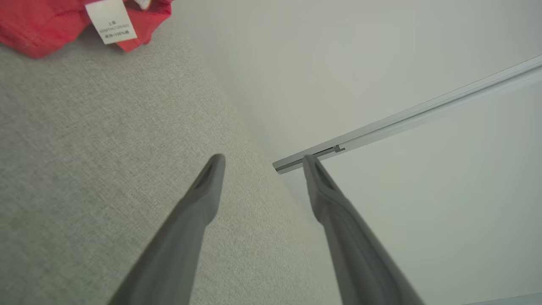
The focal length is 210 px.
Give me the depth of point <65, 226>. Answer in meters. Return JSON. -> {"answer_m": 0.119}
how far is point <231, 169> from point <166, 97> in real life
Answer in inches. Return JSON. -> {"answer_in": 4.9}
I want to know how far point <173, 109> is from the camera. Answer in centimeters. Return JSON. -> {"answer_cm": 23.9}
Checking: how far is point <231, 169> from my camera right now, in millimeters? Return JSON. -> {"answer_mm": 292}
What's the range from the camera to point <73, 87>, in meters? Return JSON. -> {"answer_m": 0.151}
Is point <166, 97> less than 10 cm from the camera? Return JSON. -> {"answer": false}
